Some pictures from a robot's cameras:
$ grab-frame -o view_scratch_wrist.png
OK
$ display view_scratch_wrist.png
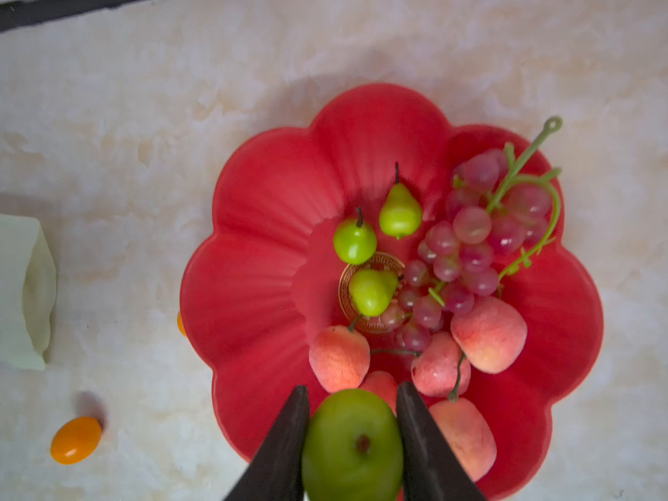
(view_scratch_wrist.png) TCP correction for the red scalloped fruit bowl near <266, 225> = 6 cm to the left, 0 cm up
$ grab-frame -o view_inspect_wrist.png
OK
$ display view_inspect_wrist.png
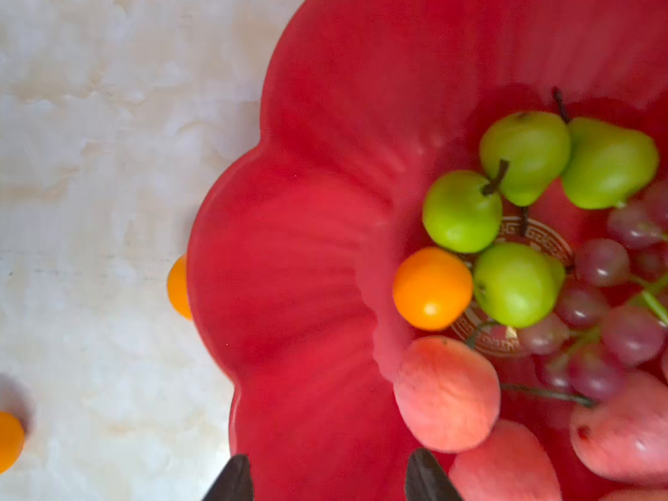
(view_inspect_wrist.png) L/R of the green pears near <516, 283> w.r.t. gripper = right
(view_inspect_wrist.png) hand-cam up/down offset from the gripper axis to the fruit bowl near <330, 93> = 7 cm up
